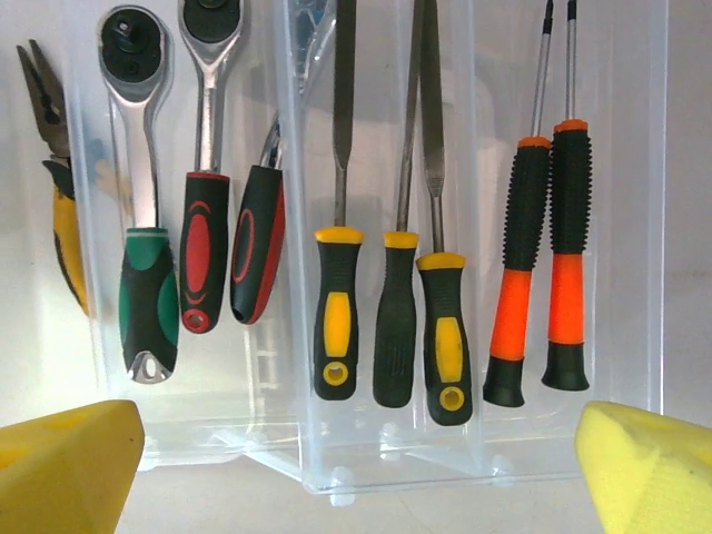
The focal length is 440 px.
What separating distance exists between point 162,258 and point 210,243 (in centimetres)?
2.3

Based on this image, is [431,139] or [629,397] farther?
[629,397]

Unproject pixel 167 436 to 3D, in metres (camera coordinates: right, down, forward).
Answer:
(-0.121, 0.110, 0.281)

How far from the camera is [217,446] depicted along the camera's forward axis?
0.28 metres

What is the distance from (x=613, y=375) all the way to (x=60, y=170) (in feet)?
1.20

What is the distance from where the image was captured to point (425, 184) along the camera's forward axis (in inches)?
6.24

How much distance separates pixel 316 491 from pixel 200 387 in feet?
0.50

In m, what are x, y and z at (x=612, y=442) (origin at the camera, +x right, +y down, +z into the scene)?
(0.050, 0.034, 0.083)

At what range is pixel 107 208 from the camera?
0.26 m

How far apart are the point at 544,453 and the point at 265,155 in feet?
0.85

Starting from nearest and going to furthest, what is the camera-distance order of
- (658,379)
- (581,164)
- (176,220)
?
(581,164), (176,220), (658,379)

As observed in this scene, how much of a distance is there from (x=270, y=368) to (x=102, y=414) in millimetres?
198

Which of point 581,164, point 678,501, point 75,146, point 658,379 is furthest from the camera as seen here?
point 658,379

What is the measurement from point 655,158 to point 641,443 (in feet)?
0.85

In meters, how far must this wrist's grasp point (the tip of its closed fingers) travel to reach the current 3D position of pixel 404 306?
0.07

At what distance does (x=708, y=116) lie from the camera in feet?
0.88

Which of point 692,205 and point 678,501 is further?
point 692,205

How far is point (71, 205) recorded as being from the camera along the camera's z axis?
255mm

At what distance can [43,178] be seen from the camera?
259 millimetres

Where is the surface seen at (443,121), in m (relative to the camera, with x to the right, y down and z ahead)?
(0.033, -0.054, 0.161)

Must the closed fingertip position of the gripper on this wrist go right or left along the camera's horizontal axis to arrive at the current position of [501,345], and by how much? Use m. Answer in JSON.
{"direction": "right", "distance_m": 0.052}

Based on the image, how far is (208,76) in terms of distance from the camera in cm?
17.7

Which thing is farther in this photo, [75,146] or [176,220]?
[75,146]

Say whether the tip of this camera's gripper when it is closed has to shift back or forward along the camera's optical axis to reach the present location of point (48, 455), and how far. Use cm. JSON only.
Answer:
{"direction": "back", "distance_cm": 2.6}

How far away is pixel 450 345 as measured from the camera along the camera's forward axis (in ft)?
0.50

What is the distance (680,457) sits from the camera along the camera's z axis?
6.8cm

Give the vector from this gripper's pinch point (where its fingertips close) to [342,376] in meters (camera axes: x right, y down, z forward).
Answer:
(-0.005, 0.004, 0.057)
